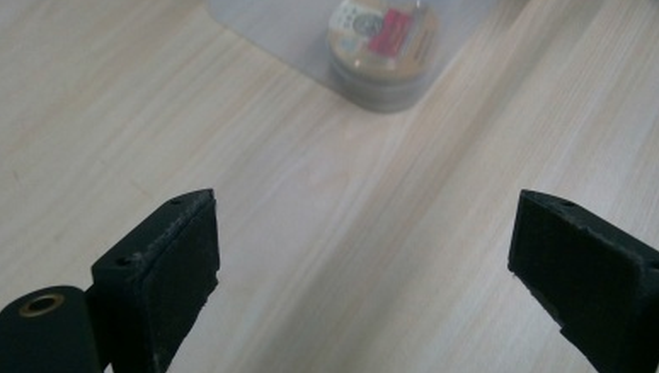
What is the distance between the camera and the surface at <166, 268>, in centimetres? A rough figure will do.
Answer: About 7 centimetres.
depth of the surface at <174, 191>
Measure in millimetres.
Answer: It's 216 millimetres away.
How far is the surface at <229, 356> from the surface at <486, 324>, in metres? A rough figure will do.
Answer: Around 0.13 metres.
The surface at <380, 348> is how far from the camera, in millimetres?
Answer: About 181 millimetres from the camera.
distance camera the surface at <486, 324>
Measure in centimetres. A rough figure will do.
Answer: About 18 centimetres.
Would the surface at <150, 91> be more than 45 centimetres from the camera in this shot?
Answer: no
